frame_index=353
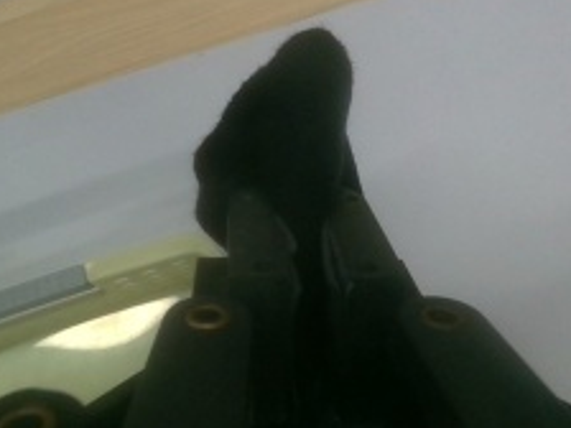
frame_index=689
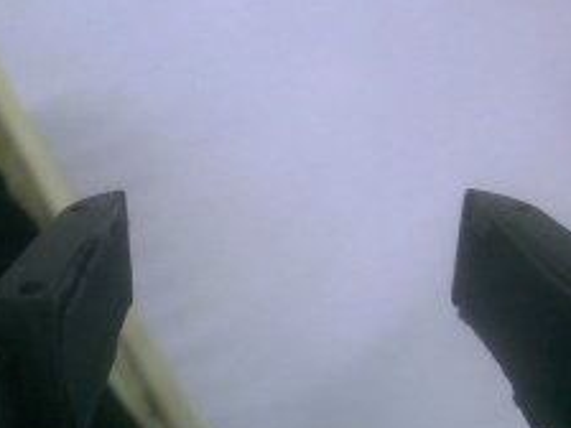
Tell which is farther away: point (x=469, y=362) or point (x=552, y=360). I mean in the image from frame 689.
Point (x=469, y=362) is further.
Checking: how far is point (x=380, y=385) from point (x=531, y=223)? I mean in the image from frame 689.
The distance is about 0.16 m.
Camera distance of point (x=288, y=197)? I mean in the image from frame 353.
The depth is 0.11 m.
